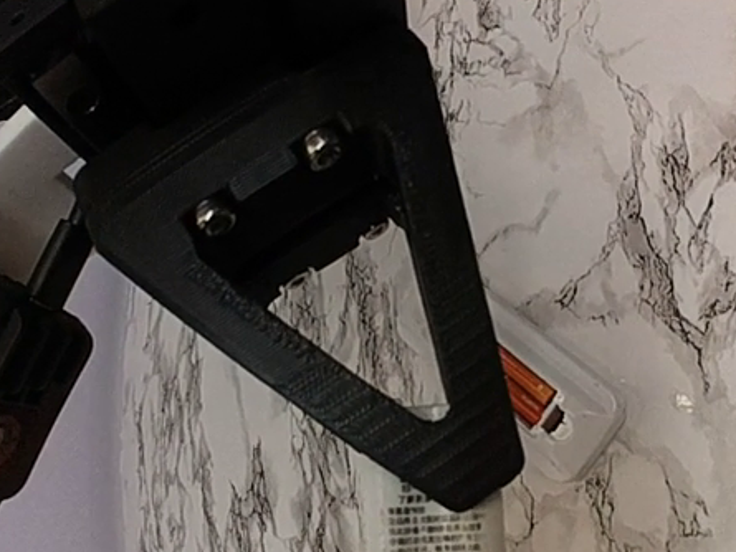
Relative to the camera, is the spot at pixel (361, 423) farther off than the spot at pixel (700, 508)? Format: JSON
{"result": false}
Estimate depth: the spot at pixel (184, 258). Give it in metres. Format: JSON
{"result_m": 0.087}
More than 0.06 m between the camera and the spot at pixel (379, 182)? Format: JSON
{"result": true}
What's the z-distance of the spot at pixel (606, 66) from the camera? Give it in metres. Format: JSON
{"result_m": 0.255}
